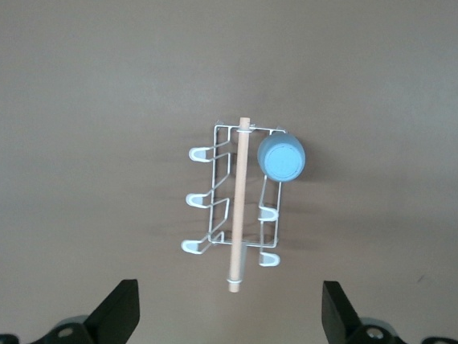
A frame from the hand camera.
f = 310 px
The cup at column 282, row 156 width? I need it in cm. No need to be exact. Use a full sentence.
To fit around the cup at column 282, row 156, the fingers should spread 6 centimetres.

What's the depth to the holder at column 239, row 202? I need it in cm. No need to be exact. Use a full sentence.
From the lens, the holder at column 239, row 202 is about 43 centimetres away.

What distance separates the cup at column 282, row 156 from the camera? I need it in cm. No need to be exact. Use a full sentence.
The cup at column 282, row 156 has a depth from the camera of 43 centimetres.

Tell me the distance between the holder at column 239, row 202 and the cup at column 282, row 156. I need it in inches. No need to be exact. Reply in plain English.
Straight-line distance, the holder at column 239, row 202 to the cup at column 282, row 156: 3 inches.

